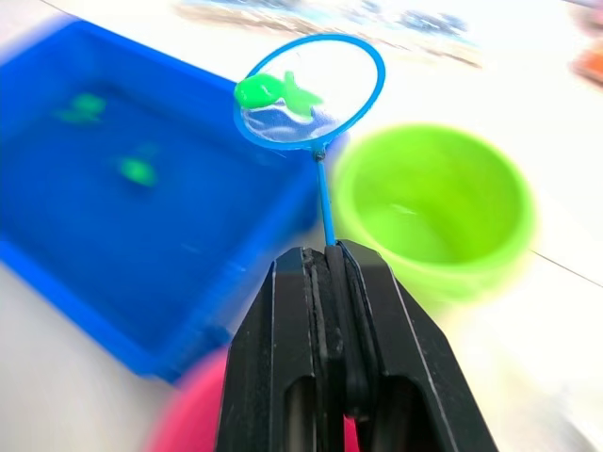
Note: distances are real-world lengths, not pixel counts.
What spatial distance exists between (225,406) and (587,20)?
646mm

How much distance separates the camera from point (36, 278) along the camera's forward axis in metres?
0.20

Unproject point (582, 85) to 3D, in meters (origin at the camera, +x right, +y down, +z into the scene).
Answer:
(0.319, -0.157, 0.413)

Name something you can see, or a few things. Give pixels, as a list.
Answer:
- net (309,93)

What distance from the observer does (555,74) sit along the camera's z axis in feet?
1.39

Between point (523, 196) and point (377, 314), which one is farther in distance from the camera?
point (523, 196)

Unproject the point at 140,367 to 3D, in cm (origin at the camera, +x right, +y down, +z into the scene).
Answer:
(-7.9, 7.1, 17.9)

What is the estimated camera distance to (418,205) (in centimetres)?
27.0

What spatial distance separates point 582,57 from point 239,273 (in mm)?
495

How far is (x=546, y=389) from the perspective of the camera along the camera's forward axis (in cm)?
23.3

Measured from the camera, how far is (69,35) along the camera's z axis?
322 mm

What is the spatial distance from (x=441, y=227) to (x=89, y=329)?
0.23 metres

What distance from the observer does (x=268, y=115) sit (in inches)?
7.48

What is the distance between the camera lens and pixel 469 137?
0.23 meters

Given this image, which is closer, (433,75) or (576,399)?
(576,399)

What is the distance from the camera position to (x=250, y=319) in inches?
2.56

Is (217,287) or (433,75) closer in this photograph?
(217,287)

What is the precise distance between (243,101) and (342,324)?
6.21 inches
